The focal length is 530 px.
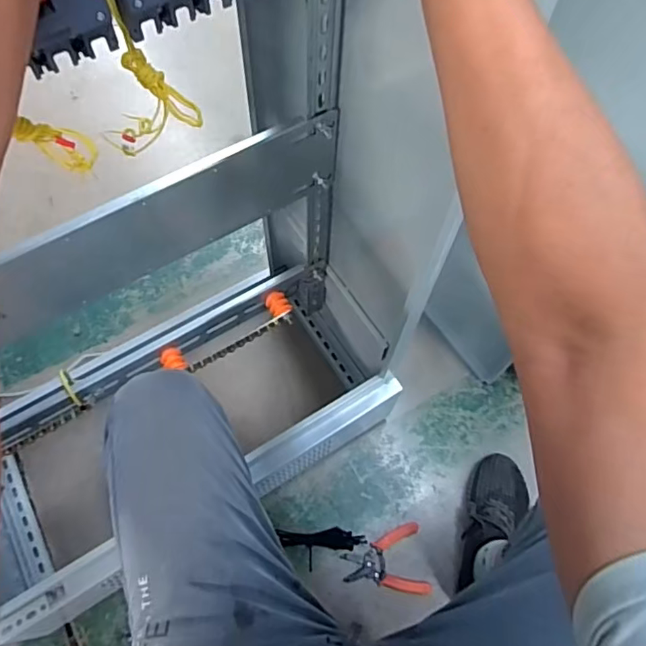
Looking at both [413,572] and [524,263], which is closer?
[524,263]

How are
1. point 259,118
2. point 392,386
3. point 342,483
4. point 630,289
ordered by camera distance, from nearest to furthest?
point 630,289
point 259,118
point 392,386
point 342,483

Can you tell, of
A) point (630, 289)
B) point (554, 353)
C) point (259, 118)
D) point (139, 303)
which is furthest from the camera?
point (139, 303)

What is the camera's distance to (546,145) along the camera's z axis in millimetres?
265

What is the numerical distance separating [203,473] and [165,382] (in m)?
0.112

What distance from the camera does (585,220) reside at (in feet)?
0.866

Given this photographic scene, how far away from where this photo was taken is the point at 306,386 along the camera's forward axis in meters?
1.098

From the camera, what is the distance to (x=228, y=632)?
0.557 metres

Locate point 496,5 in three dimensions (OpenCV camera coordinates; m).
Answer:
(0.085, -0.156, 0.260)

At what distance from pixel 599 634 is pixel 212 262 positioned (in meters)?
1.079

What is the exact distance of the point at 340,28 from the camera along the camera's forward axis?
519 millimetres

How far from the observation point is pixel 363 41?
0.517m

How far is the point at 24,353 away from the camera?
3.624 feet

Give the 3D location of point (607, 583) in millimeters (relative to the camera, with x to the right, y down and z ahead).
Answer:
(120, 109, 233)

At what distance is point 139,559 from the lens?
0.576 metres

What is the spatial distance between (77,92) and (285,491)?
3.924 ft

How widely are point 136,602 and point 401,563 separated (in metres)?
0.531

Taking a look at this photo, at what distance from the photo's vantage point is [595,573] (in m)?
0.238

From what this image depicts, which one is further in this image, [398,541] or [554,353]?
[398,541]

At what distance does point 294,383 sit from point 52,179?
0.774 metres

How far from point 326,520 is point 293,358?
31.6 centimetres

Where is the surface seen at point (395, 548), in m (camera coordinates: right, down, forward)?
(0.128, 0.402, 0.970)
